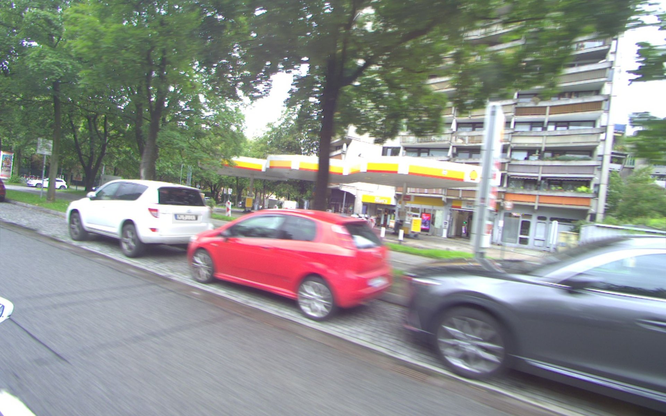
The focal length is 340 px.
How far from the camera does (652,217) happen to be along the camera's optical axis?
22771 millimetres

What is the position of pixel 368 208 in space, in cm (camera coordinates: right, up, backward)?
(411, 106, -4172)

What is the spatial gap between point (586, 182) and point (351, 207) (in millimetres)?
23660

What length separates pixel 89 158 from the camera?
29.3m

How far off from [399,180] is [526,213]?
16170mm

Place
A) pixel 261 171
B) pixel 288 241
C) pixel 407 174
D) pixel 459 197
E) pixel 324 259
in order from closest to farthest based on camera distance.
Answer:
pixel 324 259, pixel 288 241, pixel 407 174, pixel 261 171, pixel 459 197

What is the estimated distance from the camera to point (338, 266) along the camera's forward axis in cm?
476

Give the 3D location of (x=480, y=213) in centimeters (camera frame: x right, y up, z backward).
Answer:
(502, 12, -1173)

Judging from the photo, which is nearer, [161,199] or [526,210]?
[161,199]

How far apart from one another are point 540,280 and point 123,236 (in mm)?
8027

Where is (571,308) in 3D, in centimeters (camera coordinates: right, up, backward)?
(224, -83, -324)

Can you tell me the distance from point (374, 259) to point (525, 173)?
1334 inches

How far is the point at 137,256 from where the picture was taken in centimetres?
763

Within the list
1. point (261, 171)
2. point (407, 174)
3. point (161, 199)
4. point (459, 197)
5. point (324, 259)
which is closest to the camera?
point (324, 259)

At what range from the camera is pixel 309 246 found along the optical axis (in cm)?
501

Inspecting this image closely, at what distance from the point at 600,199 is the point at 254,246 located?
3861 cm

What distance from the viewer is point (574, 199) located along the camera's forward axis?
30.8 m

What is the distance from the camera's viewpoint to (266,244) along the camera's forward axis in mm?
5373

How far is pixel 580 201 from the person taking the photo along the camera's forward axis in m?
30.6

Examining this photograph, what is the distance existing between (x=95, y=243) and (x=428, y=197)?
1371 inches

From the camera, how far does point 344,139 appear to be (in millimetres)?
10283

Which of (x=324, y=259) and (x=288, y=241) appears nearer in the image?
(x=324, y=259)

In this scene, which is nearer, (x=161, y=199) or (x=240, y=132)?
(x=161, y=199)
